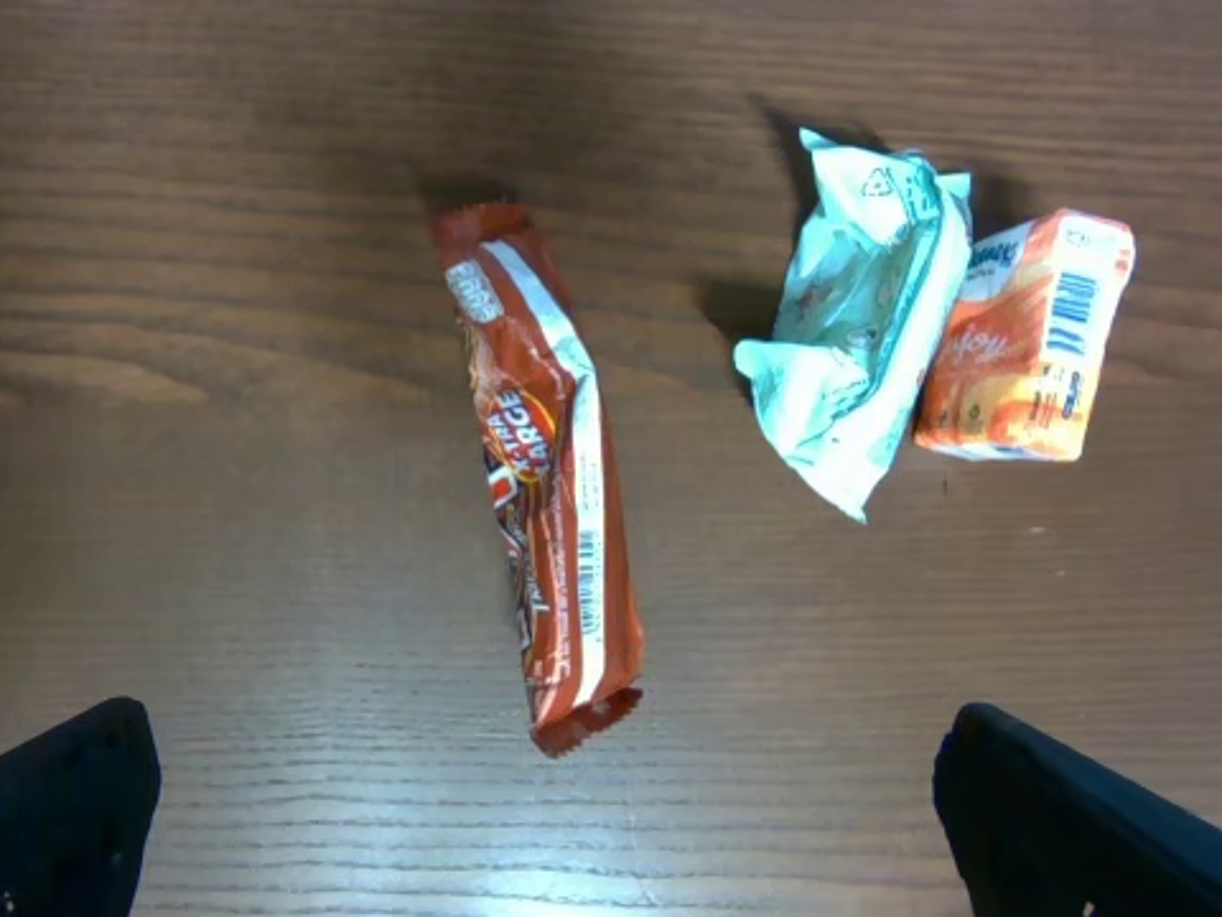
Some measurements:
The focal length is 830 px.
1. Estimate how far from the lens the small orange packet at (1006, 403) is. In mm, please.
248 millimetres
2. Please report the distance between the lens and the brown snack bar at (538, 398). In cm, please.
25.6 centimetres
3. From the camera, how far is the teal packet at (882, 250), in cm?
25.6 centimetres
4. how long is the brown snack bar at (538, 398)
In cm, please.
16.6 centimetres
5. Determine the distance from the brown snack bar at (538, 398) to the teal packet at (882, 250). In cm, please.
11.6 centimetres
